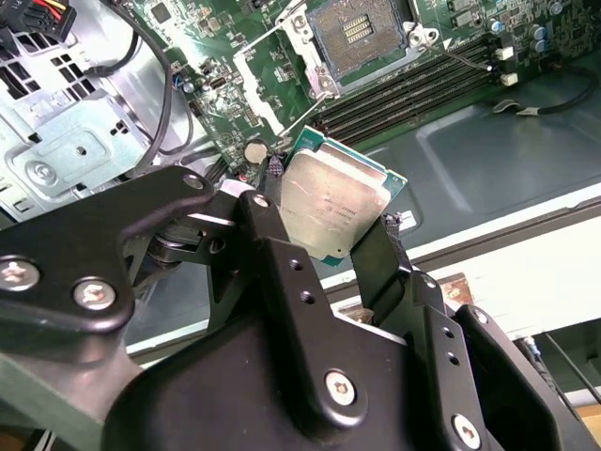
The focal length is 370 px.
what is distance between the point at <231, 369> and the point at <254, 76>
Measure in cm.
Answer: It comes to 26.3 cm.
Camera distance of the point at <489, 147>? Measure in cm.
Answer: Close to 25.2 cm.
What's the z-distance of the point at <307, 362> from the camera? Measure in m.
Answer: Approximately 0.064 m.
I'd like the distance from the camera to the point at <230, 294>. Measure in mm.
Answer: I'd estimate 101 mm.
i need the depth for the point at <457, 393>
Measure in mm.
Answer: Maybe 76 mm.
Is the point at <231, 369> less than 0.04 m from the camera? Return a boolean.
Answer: False
